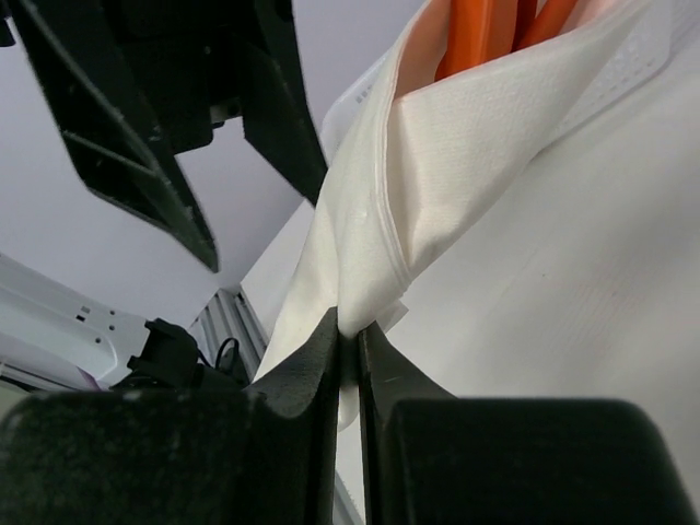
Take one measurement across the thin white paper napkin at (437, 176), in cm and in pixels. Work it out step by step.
True size ≈ 4.1 cm
Endpoints: (358, 116), (483, 211)
Size in the image = √((483 - 358)² + (211 - 116)²) = 157 px
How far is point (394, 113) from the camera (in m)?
0.10
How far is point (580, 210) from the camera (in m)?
0.34
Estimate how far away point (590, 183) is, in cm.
34.2
